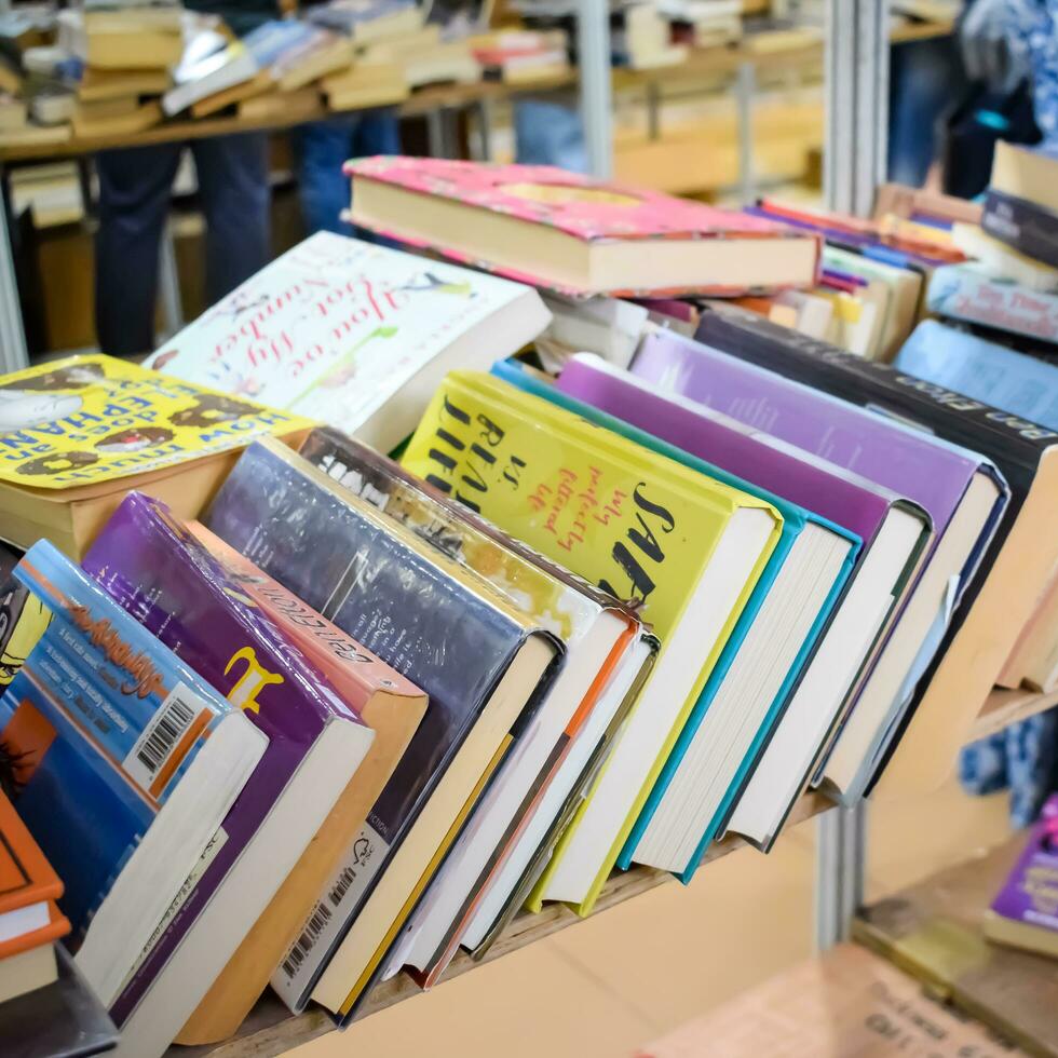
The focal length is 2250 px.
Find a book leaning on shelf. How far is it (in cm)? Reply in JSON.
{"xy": [428, 656], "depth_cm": 94.6}
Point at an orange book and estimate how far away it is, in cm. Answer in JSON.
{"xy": [343, 818], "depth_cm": 91.9}
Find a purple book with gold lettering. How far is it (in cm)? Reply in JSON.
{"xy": [279, 778], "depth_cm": 89.1}
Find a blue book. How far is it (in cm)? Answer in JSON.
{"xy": [741, 661], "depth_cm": 103.1}
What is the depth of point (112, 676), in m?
0.94
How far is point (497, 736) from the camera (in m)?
0.94
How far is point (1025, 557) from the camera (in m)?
1.13
